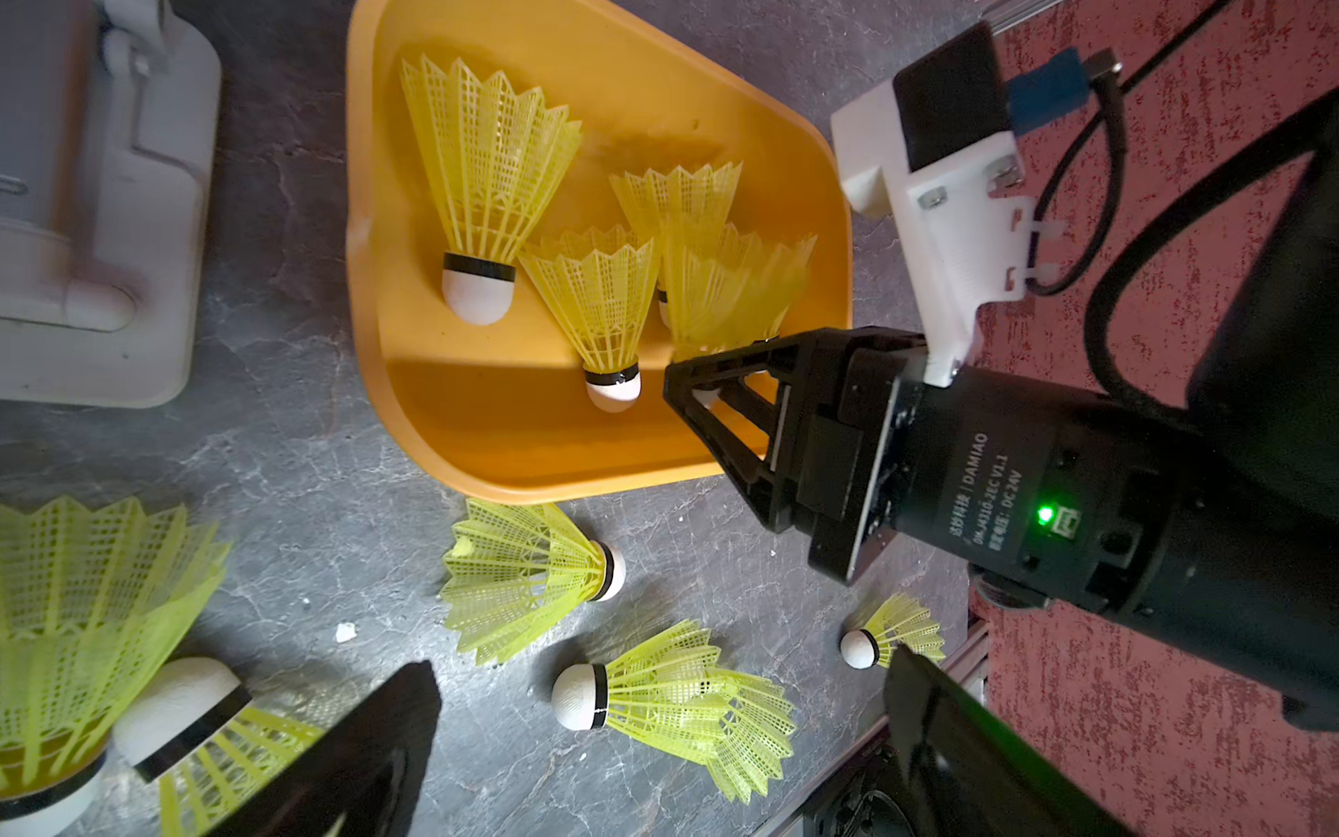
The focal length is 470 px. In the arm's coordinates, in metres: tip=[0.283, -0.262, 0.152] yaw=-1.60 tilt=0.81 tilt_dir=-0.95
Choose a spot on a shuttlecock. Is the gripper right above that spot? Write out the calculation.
Shuttlecock: at (499, 144)
Spot straight below the gripper: (455, 536)
Gap right in the image ≈ 0.000 m
Gap up in the image ≈ 0.136 m
Image right, in the arm's axes = (cos(yaw), sin(yaw)) = (cos(-1.60), sin(-1.60)) = (-0.029, -1.000)
Image up, in the arm's axes = (-sin(yaw), cos(yaw)) = (1.000, -0.029)
Move = gap right * image right + gap up * image up = 0.000 * (-0.029, -1.000) + 0.136 * (1.000, -0.029) = (0.136, -0.004) m
Goal = tip + move = (0.283, -0.262) + (0.136, -0.004) = (0.419, -0.266) m
Distance to move = sqrt(0.136^2 + (-0.004)^2) = 0.136 m
Lined up (within 0.02 m)? 0.136 >= 0.02, so no
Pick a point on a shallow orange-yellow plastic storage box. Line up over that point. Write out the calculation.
Shallow orange-yellow plastic storage box: at (481, 402)
Spot straight below the gripper: (455, 536)
Gap right in the image ≈ 0.010 m
Gap up in the image ≈ 0.054 m
Image right, in the arm's axes = (cos(yaw), sin(yaw)) = (cos(-1.60), sin(-1.60)) = (-0.029, -1.000)
Image up, in the arm's axes = (-sin(yaw), cos(yaw)) = (1.000, -0.029)
Move = gap right * image right + gap up * image up = 0.010 * (-0.029, -1.000) + 0.054 * (1.000, -0.029) = (0.054, -0.012) m
Goal = tip + move = (0.283, -0.262) + (0.054, -0.012) = (0.337, -0.274) m
Distance to move = sqrt(0.054^2 + (-0.012)^2) = 0.055 m
Lined up already (within 0.02 m)? 0.055 >= 0.02, so no
